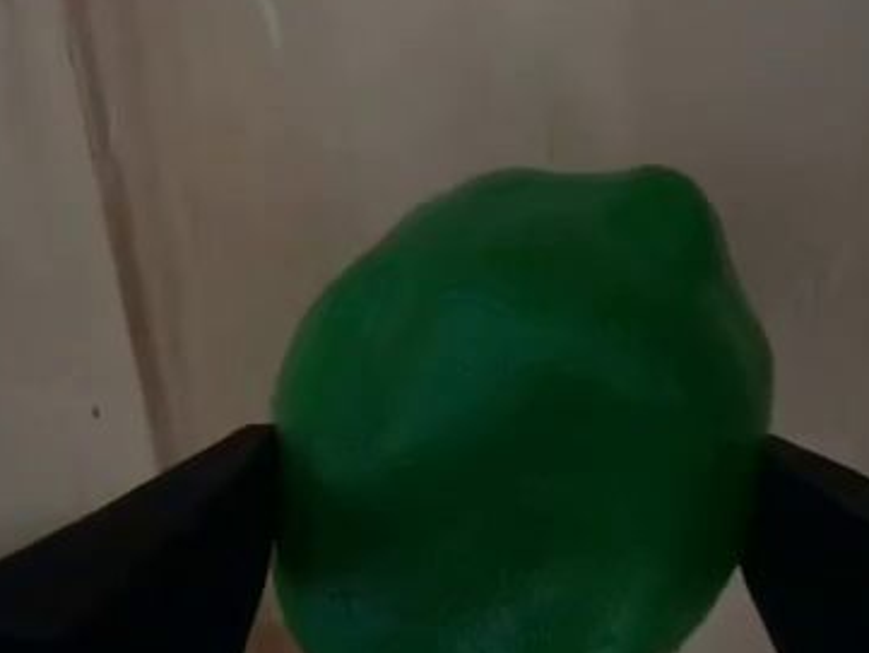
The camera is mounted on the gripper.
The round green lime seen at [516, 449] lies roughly 2.2 centimeters from the fingertips.
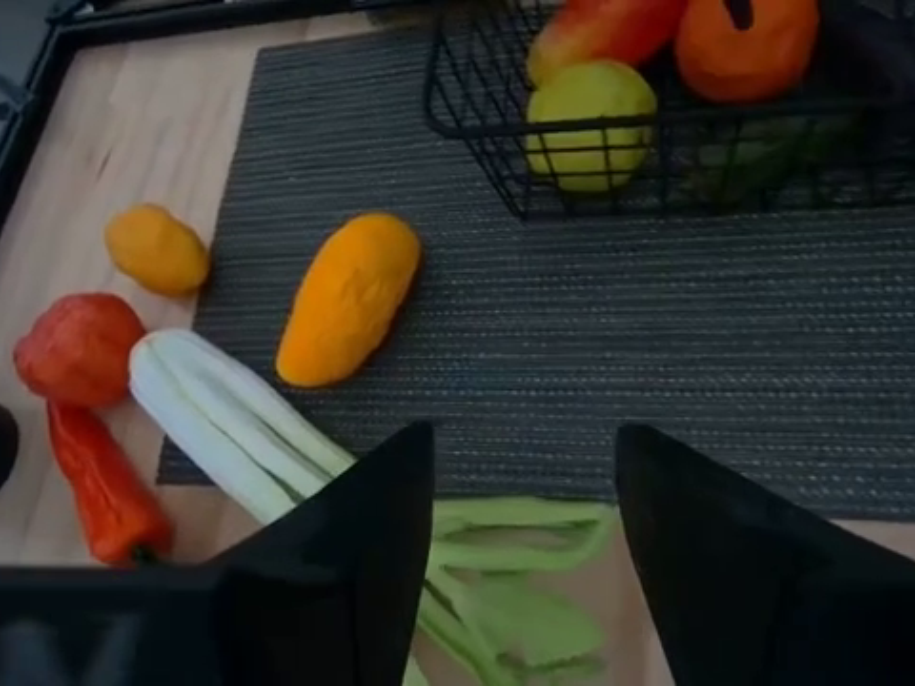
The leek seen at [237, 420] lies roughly 28.5 centimeters from the fingertips.
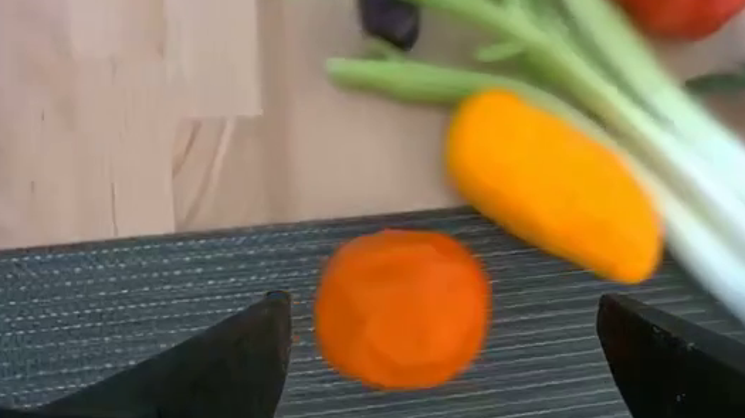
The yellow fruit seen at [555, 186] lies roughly 11.3 centimeters from the fingertips.
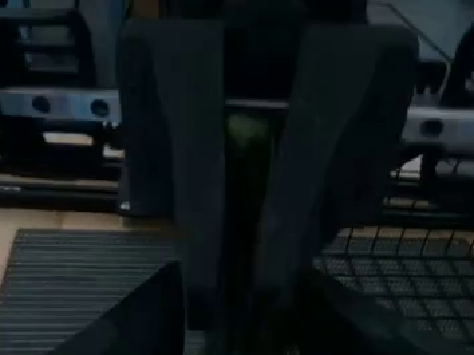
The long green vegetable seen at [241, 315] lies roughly 1.7 centimeters from the fingertips.
